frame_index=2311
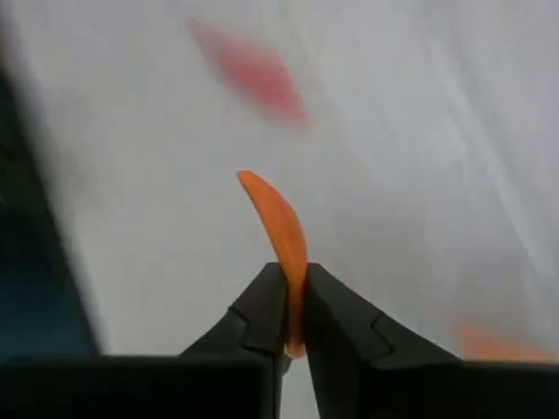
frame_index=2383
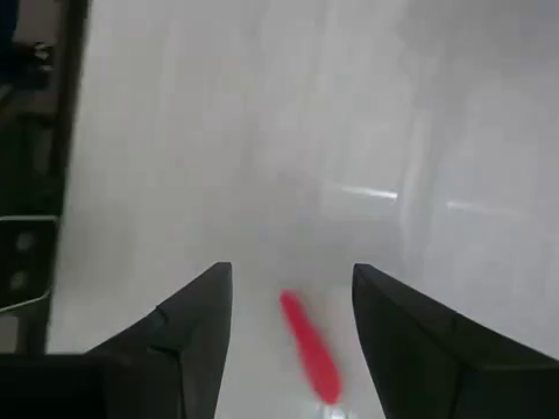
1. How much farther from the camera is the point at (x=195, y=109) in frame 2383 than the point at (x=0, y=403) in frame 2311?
0.148 m
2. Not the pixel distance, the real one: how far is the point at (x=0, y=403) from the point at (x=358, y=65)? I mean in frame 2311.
Roughly 0.169 m
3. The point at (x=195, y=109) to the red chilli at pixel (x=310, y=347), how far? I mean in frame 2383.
Roughly 0.127 m
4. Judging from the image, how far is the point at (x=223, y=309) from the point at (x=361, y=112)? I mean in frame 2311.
Roughly 0.112 m
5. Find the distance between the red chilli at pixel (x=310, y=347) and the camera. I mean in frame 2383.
Roughly 0.182 m
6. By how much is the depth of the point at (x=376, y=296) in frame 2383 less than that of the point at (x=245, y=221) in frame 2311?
0.090 m
